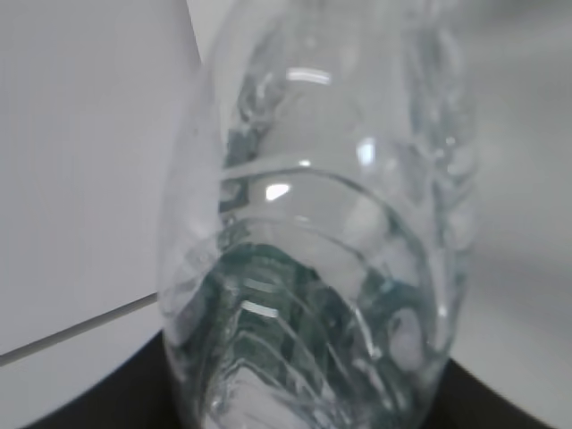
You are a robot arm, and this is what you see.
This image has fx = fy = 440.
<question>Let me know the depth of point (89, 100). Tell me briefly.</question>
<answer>Roughly 35.4 cm.</answer>
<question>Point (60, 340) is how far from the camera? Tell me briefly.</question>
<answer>The camera is 33.8 cm from point (60, 340).</answer>
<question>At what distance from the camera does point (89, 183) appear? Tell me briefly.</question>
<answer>About 35.2 cm.</answer>
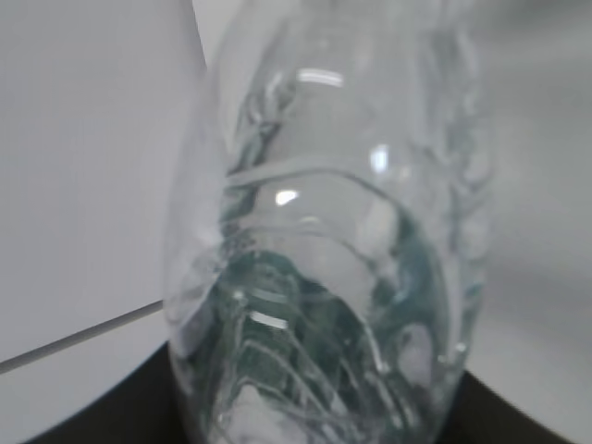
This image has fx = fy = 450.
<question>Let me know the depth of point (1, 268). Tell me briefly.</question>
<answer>Roughly 31.7 cm.</answer>
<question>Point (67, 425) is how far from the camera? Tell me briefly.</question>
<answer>The camera is 6.8 cm from point (67, 425).</answer>
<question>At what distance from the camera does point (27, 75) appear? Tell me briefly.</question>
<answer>About 32.9 cm.</answer>
